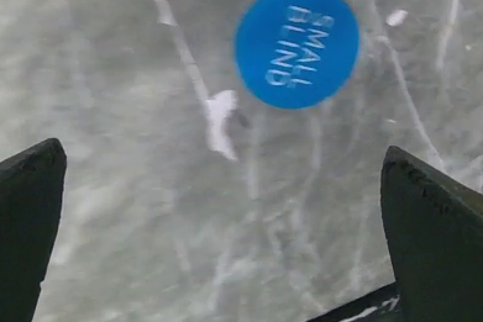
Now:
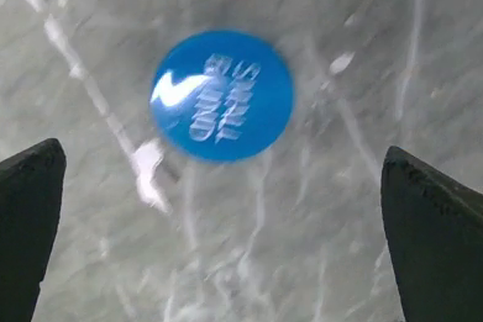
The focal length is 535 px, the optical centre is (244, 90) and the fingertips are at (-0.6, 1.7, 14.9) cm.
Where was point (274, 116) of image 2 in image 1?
[342, 64]
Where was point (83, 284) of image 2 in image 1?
[144, 239]
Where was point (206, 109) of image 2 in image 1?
[285, 55]
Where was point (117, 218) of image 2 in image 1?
[186, 169]
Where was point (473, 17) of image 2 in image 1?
out of view
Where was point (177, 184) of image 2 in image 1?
[246, 132]
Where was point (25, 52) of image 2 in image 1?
out of view
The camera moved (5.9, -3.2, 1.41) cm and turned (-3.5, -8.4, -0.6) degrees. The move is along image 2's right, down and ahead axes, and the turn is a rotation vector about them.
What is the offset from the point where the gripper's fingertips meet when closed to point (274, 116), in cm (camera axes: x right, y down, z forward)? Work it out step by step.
In image 1: (342, 64)
Lens distortion: small
With the camera's turn undone = (342, 64) rotated by (3.5, 8.4, 0.6) degrees = (427, 31)
Shift in x = 427 - 274 = 153 px
Pixels from centre = 427 - 244 = 183 px
Depth = (focal length × move right - pixels from centre × move ahead) / shift = (535 × 5.9 - 183 × 1.41) / 153 = (3156.5 - 258.03) / 153 = 2898.47 / 153 = 18.9 cm
Right of the camera = (x - centre x) × depth / focal length = (274 - 244) × 18.9 / 535 = 1.1 cm
Down from the camera = (y - centre y) × depth / focal length = (116 - 90) × 18.9 / 535 = 0.9 cm
Offset = (right, down, depth) - fingertips = (1.1, 0.9, 18.9) - (-0.6, 1.7, 14.9) = (1.7, -0.8, 4.0) cm
Between the fingers? no
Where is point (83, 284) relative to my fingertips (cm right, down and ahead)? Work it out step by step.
In image 1: (144, 239)
Lens distortion: small
With the camera's turn undone = (144, 239) rotated by (3.5, 8.4, 0.6) degrees = (223, 202)
Shift in x = 223 - 83 = 140 px
Pixels from centre = 223 - 244 = -21 px
Depth = (focal length × move right - pixels from centre × move ahead) / shift = (535 × 5.9 - (-21) × 1.41) / 140 = (3156.5 - (-29.61)) / 140 = 3186.11 / 140 = 22.8 cm
Right of the camera = (x - centre x) × depth / focal length = (83 - 244) × 22.8 / 535 = -6.9 cm
Down from the camera = (y - centre y) × depth / focal length = (284 - 90) × 22.8 / 535 = 8.3 cm
Offset = (right, down, depth) - fingertips = (-6.9, 8.3, 22.8) - (-0.6, 1.7, 14.9) = (-6.3, 6.6, 7.9) cm
Between the fingers? no
